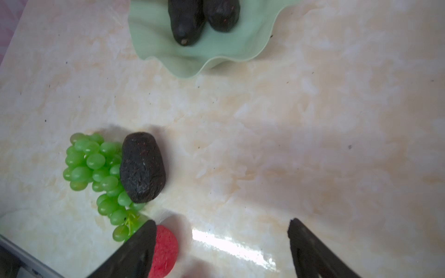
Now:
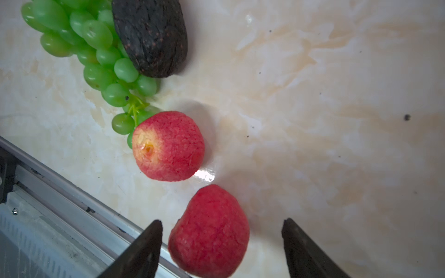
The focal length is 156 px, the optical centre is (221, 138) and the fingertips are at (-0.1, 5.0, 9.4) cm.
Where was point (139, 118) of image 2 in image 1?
[132, 228]
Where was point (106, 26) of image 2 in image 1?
[115, 176]
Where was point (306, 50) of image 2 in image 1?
[234, 180]
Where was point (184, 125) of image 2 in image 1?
[162, 240]
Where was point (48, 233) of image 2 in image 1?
out of view
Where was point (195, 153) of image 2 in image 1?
[169, 258]
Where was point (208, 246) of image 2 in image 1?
out of view
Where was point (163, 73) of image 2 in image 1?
[149, 199]
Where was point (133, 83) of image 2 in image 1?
[129, 205]
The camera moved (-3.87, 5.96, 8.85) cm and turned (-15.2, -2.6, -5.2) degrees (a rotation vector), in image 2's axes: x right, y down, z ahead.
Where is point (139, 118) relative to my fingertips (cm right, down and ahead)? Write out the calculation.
Match in image 1: (132, 228)
Lens distortion: small, but non-square pixels can throw off triangulation
Depth ≈ 14.3 cm
Right of the camera = (x - centre x) * depth / focal length = (139 - 221) * 14.3 / 156 = -7.5 cm
Down from the camera = (y - centre y) * depth / focal length = (118 - 138) * 14.3 / 156 = -1.8 cm
From the fingertips = (right, down, depth) - fingertips = (-7.5, -1.8, 14.3) - (-0.1, 5.0, 9.4) = (-7.4, -6.8, 4.9) cm
If I closed now, would that point be between the fingertips? no
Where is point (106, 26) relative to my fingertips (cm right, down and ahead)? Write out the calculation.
Match in image 1: (115, 176)
Lens distortion: small, but non-square pixels can throw off triangulation
Depth ≈ 12.0 cm
Right of the camera ≈ -8.8 cm
Down from the camera ≈ -8.1 cm
From the fingertips = (right, down, depth) - fingertips = (-8.8, -8.1, 12.0) - (-0.1, 5.0, 9.4) = (-8.7, -13.1, 2.6) cm
If I closed now, would that point be between the fingertips? no
